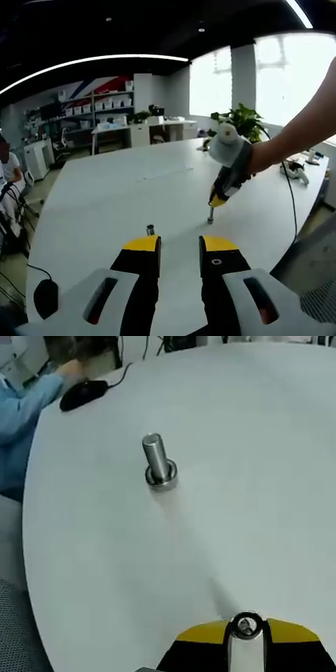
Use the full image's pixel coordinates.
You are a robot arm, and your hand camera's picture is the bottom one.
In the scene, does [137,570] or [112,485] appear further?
[112,485]

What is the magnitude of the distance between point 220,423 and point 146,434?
10.5 centimetres

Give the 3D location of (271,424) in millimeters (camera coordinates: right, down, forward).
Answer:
(140, -119, 270)

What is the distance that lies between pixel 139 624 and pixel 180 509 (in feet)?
0.408

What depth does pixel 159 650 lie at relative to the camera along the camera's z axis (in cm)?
16.5

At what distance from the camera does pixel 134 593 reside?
0.195 m

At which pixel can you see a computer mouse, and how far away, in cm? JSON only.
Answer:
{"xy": [84, 395], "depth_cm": 38.0}

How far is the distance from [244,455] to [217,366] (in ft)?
0.891

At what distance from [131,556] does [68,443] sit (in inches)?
9.50

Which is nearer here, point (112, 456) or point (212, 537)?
point (212, 537)

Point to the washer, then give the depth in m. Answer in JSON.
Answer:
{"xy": [247, 626], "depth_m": 0.102}

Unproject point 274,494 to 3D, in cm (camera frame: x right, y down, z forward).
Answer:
(11.6, -1.3, 21.5)

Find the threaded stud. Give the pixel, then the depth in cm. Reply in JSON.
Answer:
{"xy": [155, 460], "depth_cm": 20.8}

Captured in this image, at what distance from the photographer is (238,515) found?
0.211m

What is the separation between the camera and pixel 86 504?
10.18 inches

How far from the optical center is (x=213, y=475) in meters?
0.241

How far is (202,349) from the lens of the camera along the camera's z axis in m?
0.447

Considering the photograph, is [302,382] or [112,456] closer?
[112,456]

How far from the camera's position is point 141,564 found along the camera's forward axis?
207mm

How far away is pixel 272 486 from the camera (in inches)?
8.66
